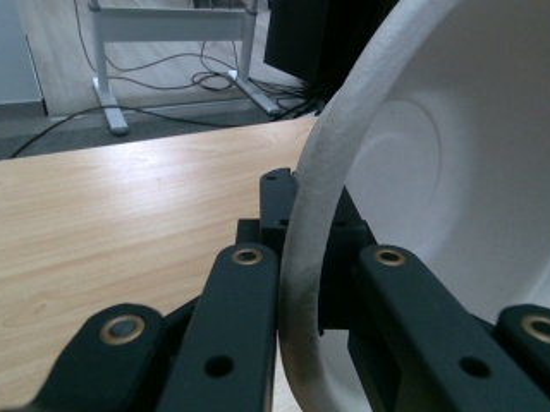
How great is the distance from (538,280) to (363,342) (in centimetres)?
15.0

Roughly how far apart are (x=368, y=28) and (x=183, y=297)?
5.393ft

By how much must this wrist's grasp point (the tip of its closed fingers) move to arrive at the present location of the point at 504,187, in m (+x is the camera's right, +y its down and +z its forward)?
(0.100, -0.016, 0.064)

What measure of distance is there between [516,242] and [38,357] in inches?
11.58

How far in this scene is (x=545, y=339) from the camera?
0.189 ft

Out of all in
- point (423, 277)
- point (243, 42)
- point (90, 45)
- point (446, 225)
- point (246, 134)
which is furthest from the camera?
point (90, 45)

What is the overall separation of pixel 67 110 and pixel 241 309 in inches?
72.07

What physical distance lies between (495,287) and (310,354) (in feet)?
0.465

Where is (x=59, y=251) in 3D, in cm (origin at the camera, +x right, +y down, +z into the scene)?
(-18.2, 3.8, 31.2)

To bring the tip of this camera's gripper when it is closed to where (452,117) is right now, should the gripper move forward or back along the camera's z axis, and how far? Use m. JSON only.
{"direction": "forward", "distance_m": 0.051}

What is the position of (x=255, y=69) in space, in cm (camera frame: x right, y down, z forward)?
(-12.2, -84.0, 229.1)

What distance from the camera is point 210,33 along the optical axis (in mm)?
1852

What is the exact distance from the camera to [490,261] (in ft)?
0.602

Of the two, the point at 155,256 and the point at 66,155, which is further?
the point at 66,155

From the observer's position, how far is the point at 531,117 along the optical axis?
16.4 centimetres

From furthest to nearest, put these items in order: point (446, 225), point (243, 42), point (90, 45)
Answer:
1. point (90, 45)
2. point (243, 42)
3. point (446, 225)

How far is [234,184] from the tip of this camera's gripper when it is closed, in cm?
31.4

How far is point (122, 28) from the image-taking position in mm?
1612

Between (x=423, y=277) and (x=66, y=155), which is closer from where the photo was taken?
(x=423, y=277)

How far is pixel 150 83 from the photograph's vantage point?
1.945 meters

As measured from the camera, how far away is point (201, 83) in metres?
2.055

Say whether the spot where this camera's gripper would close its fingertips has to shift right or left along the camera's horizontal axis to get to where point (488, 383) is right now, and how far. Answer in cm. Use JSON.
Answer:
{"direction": "right", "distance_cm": 1.9}

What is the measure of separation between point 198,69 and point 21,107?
3.247 ft

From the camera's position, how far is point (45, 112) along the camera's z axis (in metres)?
1.533

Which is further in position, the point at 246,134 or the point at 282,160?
the point at 246,134

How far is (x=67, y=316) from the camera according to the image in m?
0.270

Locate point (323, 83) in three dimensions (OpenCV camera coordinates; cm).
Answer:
(25.3, -63.5, 192.9)
